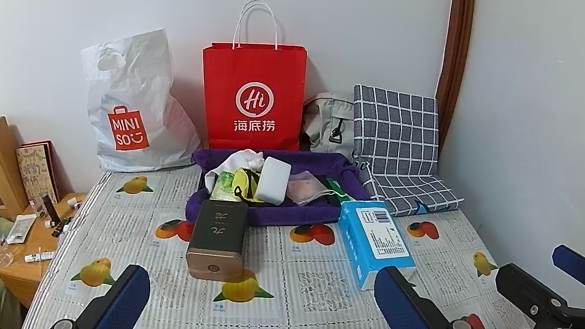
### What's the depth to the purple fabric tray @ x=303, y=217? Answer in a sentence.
The distance from the camera to the purple fabric tray @ x=303, y=217 is 504 mm.

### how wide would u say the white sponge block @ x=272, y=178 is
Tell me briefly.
Width-wise, the white sponge block @ x=272, y=178 comes in at 53 mm.

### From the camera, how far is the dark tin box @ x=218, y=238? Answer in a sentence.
Along the camera's viewing axis, the dark tin box @ x=218, y=238 is 397 mm out.

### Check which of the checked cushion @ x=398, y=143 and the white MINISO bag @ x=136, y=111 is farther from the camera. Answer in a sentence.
Comparing the checked cushion @ x=398, y=143 with the white MINISO bag @ x=136, y=111, the object at greater depth is the checked cushion.

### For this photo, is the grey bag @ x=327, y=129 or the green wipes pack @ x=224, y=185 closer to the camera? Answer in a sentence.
Between the green wipes pack @ x=224, y=185 and the grey bag @ x=327, y=129, the nearer to the camera turns out to be the green wipes pack.

